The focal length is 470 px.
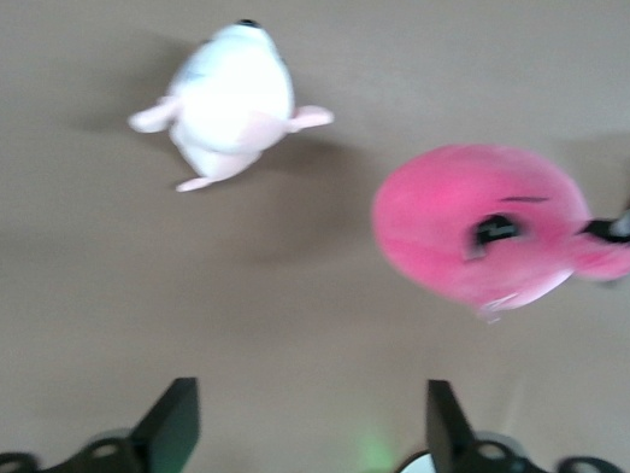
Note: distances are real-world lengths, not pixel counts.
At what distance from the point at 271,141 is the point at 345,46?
19.8cm

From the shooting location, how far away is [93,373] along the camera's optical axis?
0.57m

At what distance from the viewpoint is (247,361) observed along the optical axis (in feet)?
2.09

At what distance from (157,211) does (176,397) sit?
43.7cm

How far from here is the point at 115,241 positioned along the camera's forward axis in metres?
0.54

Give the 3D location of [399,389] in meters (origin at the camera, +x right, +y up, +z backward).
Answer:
(0.135, -0.242, -0.735)

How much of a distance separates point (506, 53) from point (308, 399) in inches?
22.36

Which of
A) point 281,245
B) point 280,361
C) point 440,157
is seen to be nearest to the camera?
point 440,157

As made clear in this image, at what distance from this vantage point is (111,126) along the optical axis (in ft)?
1.67

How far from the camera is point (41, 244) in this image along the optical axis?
0.52 meters

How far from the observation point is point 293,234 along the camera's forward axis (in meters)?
0.61

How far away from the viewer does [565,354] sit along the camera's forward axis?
84.3 cm

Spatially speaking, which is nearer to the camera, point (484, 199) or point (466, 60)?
point (484, 199)

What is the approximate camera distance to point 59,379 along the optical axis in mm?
565

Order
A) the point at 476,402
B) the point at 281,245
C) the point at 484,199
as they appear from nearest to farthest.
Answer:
the point at 484,199, the point at 281,245, the point at 476,402

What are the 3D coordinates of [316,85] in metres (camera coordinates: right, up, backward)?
(0.002, 0.182, -0.564)

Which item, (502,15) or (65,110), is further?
(502,15)

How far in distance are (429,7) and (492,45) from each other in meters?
0.11

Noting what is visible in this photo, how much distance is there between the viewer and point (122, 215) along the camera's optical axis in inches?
21.12

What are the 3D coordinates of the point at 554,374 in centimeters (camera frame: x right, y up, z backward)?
(45.0, -25.9, -84.8)

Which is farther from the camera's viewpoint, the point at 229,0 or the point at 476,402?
the point at 476,402

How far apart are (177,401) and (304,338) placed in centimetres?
52.5

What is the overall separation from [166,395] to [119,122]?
1.433 ft
